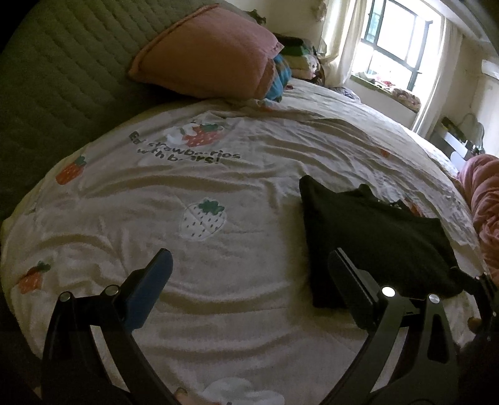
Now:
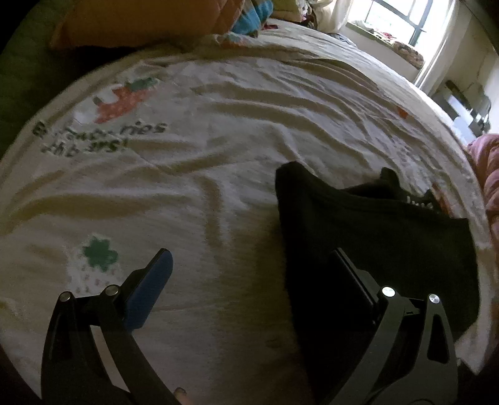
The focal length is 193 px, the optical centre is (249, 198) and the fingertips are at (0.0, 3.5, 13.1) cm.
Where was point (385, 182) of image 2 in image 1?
[360, 190]
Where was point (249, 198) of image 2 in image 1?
[288, 192]
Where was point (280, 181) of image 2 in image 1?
[302, 183]
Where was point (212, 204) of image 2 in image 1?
[271, 191]
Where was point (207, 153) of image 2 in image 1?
[265, 170]
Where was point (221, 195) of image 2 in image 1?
[275, 188]
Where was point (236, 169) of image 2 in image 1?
[281, 179]
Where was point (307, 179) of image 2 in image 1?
[313, 183]
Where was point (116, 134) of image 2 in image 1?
[207, 154]
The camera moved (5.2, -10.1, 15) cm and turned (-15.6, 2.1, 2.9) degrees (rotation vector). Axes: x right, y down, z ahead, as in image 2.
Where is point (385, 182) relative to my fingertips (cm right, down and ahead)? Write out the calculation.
Match in image 1: (360, 190)
Lens distortion: significant, but it mostly cancels in the depth
Without the rotation = (360, 190) rotated by (15.6, -2.1, -2.9) degrees = (354, 130)
Parallax in y = 130 - 182 = -52 px
Pixels from centre = 130 - 198 = -68 px
Depth = (focal length · move down - pixels from centre · move ahead) / parallax = (193 · (-10.1) - (-68) · 15) / (-52) = (-1949.3 - (-1020)) / (-52) = -929.3 / (-52) = 17.9 cm
Right of the camera ≈ 15.6 cm
Down from the camera ≈ -1.9 cm
Offset = (right, down, depth) - fingertips = (15.6, -1.9, 17.9) - (0.0, 3.5, 13.1) = (15.6, -5.4, 4.8) cm
Between the fingers? no
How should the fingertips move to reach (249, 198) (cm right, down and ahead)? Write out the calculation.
Match in image 1: (288, 192)
Lens distortion: small
Without the rotation = (288, 192) rotated by (15.6, -2.1, -2.9) degrees = (281, 136)
Parallax in y = 136 - 198 = -62 px
Pixels from centre = 136 - 198 = -62 px
Depth = (focal length · move down - pixels from centre · move ahead) / parallax = (193 · (-10.1) - (-62) · 15) / (-62) = (-1949.3 - (-930)) / (-62) = -1019.3 / (-62) = 16.4 cm
Right of the camera = (x - centre x) · depth / focal length = (249 - 249) · 16.4 / 193 = 0.0 cm
Down from the camera = (y - centre y) · depth / focal length = (198 - 198) · 16.4 / 193 = 0.0 cm
Offset = (right, down, depth) - fingertips = (0.0, 0.0, 16.4) - (0.0, 3.5, 13.1) = (0.0, -3.5, 3.3) cm
Between the fingers? no
